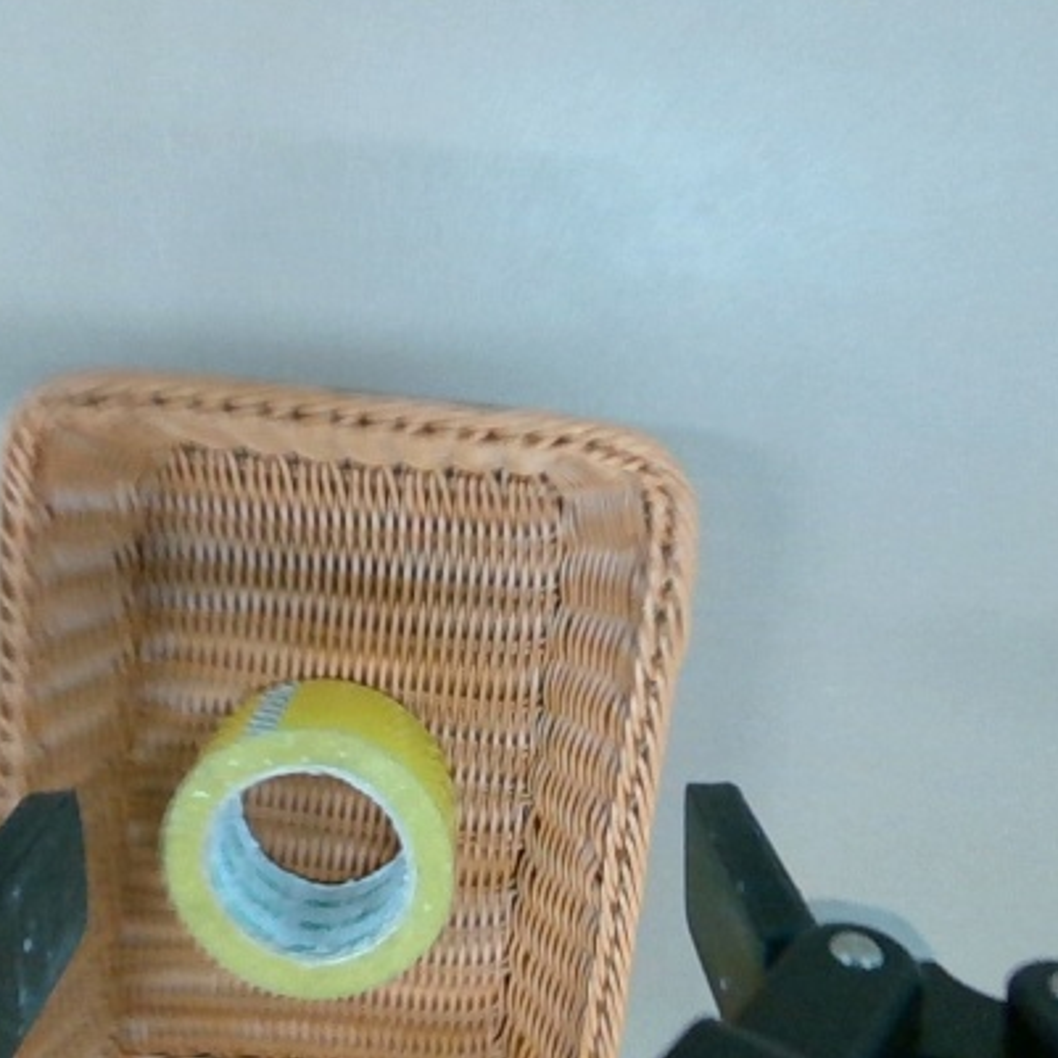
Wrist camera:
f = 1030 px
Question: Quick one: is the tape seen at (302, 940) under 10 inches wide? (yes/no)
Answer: yes

